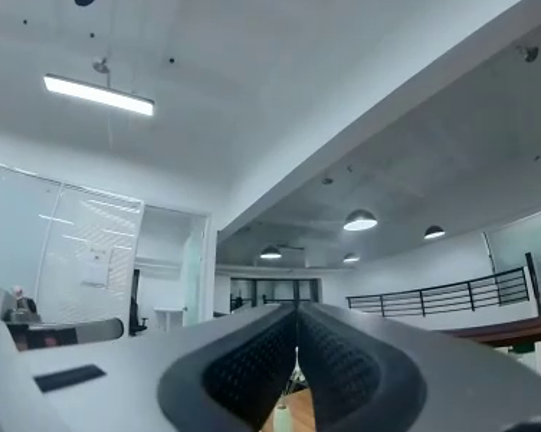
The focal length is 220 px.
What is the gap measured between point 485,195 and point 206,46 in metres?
7.199

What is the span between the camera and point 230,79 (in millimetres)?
2539

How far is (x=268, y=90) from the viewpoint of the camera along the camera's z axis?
8.488 feet

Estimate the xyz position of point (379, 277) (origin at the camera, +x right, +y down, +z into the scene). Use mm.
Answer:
(4133, 2432, 7676)

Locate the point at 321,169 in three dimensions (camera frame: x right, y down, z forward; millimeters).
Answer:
(399, -367, 1645)

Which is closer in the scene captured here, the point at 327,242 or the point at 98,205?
the point at 98,205

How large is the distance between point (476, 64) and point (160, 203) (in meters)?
3.457

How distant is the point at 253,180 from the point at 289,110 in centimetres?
85.6

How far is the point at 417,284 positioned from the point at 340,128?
7.325m

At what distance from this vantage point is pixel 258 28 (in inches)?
74.83

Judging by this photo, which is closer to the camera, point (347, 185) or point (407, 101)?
point (407, 101)

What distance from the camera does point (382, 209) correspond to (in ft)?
19.813

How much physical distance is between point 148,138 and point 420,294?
327.57 inches

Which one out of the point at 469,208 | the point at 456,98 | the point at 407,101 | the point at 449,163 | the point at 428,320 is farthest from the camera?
the point at 428,320

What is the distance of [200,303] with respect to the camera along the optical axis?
2.737 meters

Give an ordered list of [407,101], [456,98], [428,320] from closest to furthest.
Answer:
[407,101]
[456,98]
[428,320]

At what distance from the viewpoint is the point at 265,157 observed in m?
2.264

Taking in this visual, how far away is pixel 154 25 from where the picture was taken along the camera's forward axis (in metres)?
1.804

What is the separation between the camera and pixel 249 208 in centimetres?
239.7

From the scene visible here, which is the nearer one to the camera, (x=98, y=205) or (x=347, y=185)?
(x=98, y=205)

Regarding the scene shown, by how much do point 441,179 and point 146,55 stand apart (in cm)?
639.4

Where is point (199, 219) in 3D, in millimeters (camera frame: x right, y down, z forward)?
(-1079, 61, 3263)

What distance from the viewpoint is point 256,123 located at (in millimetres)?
2736
